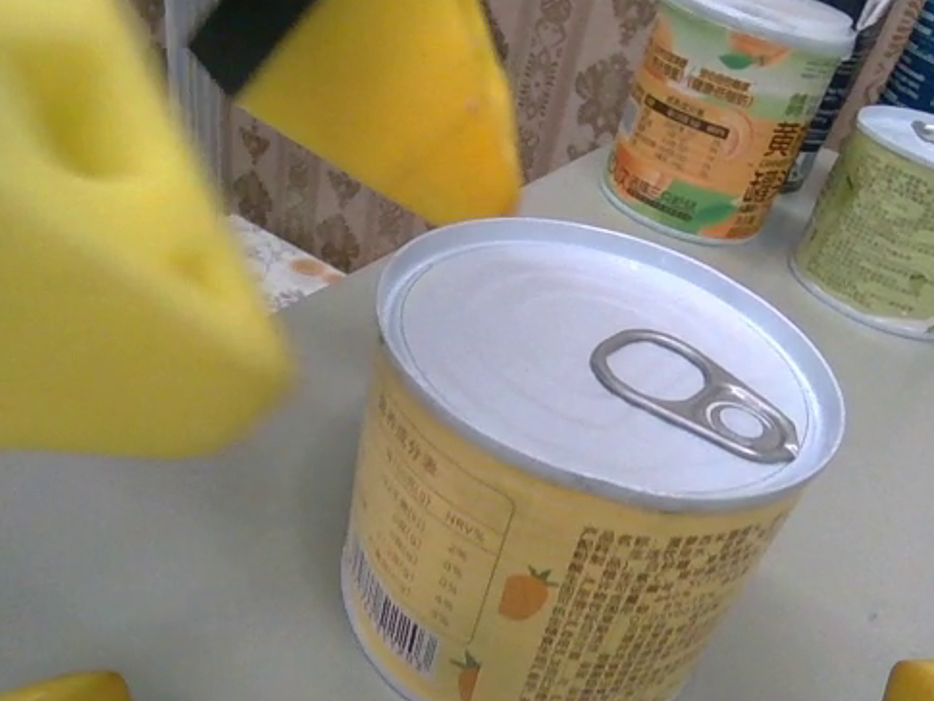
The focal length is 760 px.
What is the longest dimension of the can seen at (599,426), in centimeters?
9.3cm
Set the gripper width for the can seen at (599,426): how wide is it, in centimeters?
6.2cm
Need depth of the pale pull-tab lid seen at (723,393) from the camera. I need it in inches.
4.5in
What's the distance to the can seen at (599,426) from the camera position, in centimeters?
10.0cm
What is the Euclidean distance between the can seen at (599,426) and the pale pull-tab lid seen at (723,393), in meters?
0.025m
